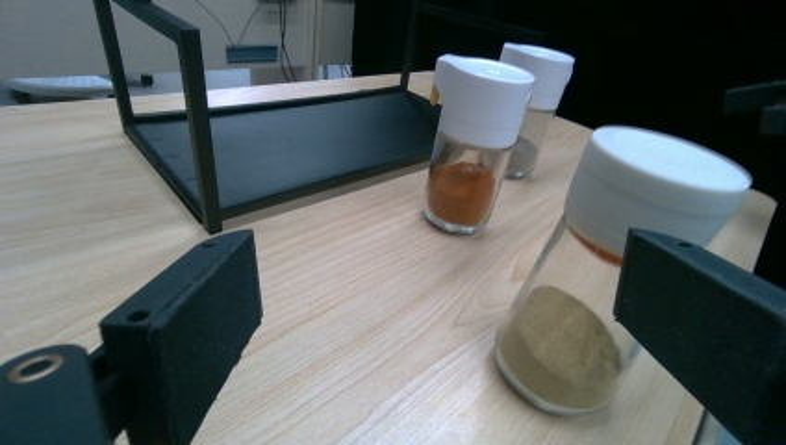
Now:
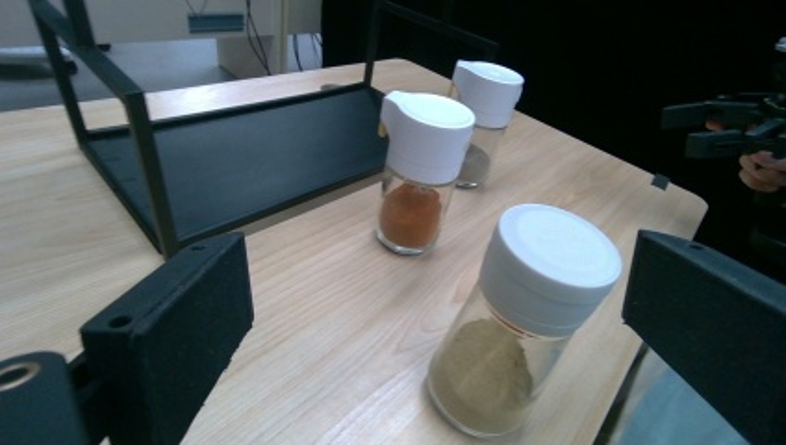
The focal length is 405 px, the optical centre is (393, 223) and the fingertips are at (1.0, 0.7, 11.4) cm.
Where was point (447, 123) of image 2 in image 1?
[507, 77]
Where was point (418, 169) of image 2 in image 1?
[475, 131]
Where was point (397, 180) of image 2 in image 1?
[449, 151]
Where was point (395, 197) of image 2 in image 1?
[445, 172]
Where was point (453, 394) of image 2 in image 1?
[531, 358]
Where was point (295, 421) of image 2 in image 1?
[348, 389]
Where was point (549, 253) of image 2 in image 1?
[658, 160]
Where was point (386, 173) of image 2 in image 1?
[437, 143]
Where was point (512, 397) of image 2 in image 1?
[599, 366]
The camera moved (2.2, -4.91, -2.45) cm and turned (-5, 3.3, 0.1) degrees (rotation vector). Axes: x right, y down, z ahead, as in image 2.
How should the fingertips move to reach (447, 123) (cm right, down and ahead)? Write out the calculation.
In image 1: (507, 77)
Lens distortion: small
Without the rotation = (507, 77) rotated by (5, -3.3, -0.1) degrees = (486, 38)
Shift in y = 38 - 123 = -85 px
Pixels from centre = 38 - 223 = -185 px
Depth = (focal length × move down - pixels from centre × move ahead) / shift = (405 × (-4.91) - (-185) × (-2.45)) / (-85) = (-1988.55 - 453.25) / (-85) = -2441.8 / (-85) = 28.7 cm
Right of the camera = (x - centre x) × depth / focal length = (447 - 393) × 28.7 / 405 = 3.8 cm
Down from the camera = (y - centre y) × depth / focal length = (123 - 223) × 28.7 / 405 = -7.1 cm
Offset = (right, down, depth) - fingertips = (3.8, -7.1, 28.7) - (1.0, 0.7, 11.4) = (2.8, -7.8, 17.3) cm
Would the fingertips close on that exact spot? no
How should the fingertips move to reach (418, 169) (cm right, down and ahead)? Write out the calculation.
In image 1: (475, 131)
Lens distortion: small
Without the rotation = (475, 131) rotated by (5, -3.3, -0.1) degrees = (452, 94)
Shift in y = 94 - 169 = -75 px
Pixels from centre = 94 - 223 = -129 px
Depth = (focal length × move down - pixels from centre × move ahead) / shift = (405 × (-4.91) - (-129) × (-2.45)) / (-75) = (-1988.55 - 316.05) / (-75) = -2304.6 / (-75) = 30.7 cm
Right of the camera = (x - centre x) × depth / focal length = (418 - 393) × 30.7 / 405 = 1.9 cm
Down from the camera = (y - centre y) × depth / focal length = (169 - 223) × 30.7 / 405 = -4.1 cm
Offset = (right, down, depth) - fingertips = (1.9, -4.1, 30.7) - (1.0, 0.7, 11.4) = (0.9, -4.8, 19.3) cm
Would the fingertips close on that exact spot? no
